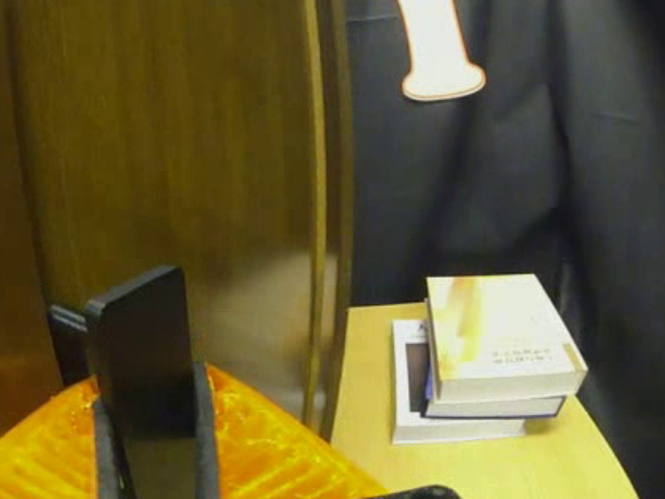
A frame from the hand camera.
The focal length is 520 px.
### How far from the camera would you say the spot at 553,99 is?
36.6 inches

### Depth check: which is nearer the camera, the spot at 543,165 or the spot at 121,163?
the spot at 121,163

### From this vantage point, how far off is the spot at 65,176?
5.4 inches

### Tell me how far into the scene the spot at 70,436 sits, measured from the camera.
3.9 inches

